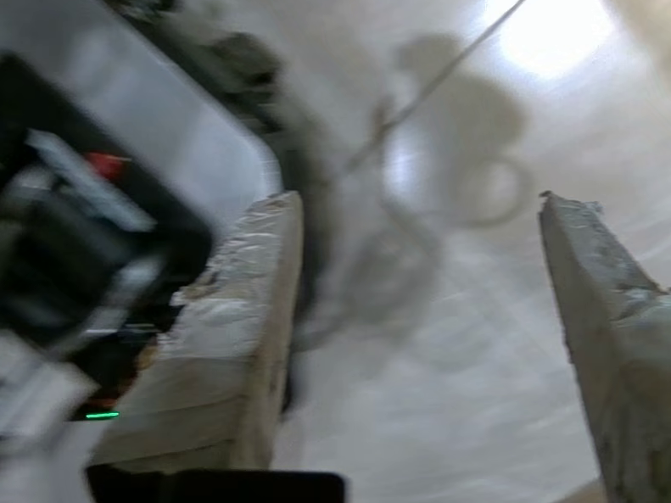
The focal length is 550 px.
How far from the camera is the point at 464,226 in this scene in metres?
0.681

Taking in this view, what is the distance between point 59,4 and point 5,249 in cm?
29.0

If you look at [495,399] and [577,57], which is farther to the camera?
[495,399]

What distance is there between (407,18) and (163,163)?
13.02 inches

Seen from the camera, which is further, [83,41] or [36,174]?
[36,174]

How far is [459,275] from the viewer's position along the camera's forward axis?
703mm

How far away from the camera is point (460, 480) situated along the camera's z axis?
2.608 feet

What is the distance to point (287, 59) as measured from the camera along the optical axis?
675 mm

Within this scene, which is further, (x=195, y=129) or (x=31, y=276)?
(x=31, y=276)

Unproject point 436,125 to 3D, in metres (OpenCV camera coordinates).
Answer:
(0.122, -0.151, 0.651)

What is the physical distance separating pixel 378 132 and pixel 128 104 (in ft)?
0.994

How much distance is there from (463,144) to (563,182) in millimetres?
128

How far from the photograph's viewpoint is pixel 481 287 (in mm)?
699

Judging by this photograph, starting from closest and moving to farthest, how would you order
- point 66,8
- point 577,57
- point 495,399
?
point 66,8 → point 577,57 → point 495,399

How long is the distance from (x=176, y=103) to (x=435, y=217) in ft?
1.151

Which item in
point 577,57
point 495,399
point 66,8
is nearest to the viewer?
point 66,8

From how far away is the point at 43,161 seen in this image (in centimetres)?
55.2

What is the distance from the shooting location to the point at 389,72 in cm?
64.7

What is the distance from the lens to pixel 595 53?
57.8 centimetres

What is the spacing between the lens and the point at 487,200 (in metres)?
0.662

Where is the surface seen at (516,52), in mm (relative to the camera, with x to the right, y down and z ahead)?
(205, -226, 600)

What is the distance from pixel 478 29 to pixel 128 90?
37.9 centimetres

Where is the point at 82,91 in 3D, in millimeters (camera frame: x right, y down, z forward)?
(-217, -138, 485)
